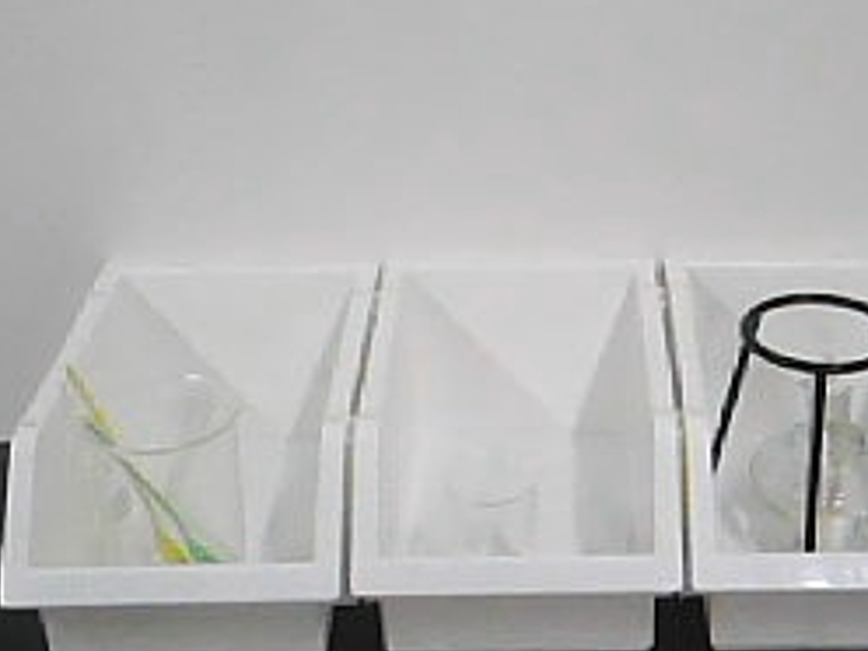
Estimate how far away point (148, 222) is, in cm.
95.7
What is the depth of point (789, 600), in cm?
81.1
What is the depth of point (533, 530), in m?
0.92
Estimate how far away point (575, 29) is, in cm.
92.5
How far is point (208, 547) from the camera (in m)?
0.91
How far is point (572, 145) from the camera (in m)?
0.96
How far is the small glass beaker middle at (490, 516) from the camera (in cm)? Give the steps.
Opposite edges: (442, 516), (537, 516)
Real size: about 5.1 cm
Apparent size = 537 - 442 = 95 px
Focal length: about 1720 px
Distance = focal length * real size / apparent size = 1720 * 5.1 / 95 = 92.3 cm
